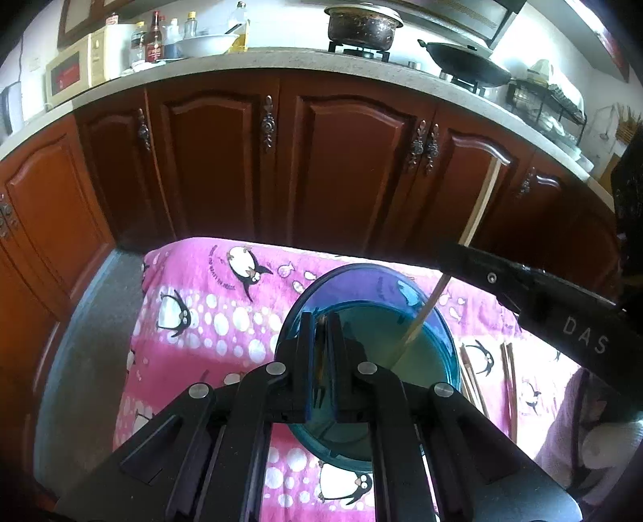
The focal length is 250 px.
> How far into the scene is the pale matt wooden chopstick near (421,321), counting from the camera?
About 15 cm.
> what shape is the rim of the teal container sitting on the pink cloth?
its rim is round.
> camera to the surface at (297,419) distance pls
About 6 cm.
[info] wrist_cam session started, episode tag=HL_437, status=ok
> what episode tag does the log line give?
the episode tag is HL_437.
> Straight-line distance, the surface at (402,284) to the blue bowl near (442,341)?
About 5 cm.
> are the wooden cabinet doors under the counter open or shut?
the cabinet doors are shut.
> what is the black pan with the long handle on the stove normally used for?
it's normally used for frying or cooking food.
